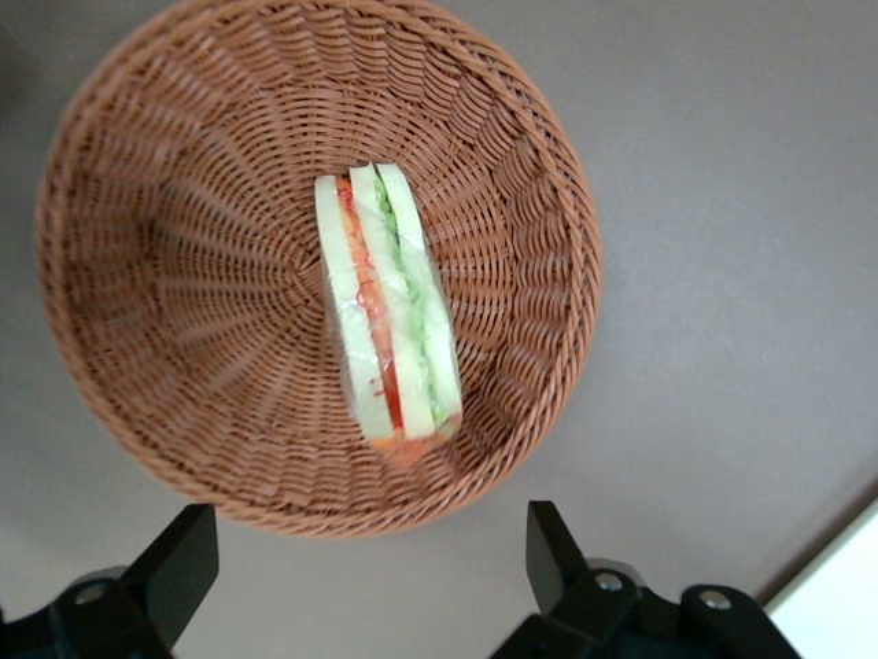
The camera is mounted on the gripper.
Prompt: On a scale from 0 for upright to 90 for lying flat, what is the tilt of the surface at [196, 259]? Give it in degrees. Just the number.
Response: 86

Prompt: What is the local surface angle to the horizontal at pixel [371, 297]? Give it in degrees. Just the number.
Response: 36

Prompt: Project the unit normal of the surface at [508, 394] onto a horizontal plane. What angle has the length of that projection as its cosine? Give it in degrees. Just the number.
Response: 27

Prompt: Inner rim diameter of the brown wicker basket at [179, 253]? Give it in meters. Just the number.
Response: 0.275

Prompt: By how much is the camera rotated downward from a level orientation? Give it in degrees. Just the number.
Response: 78

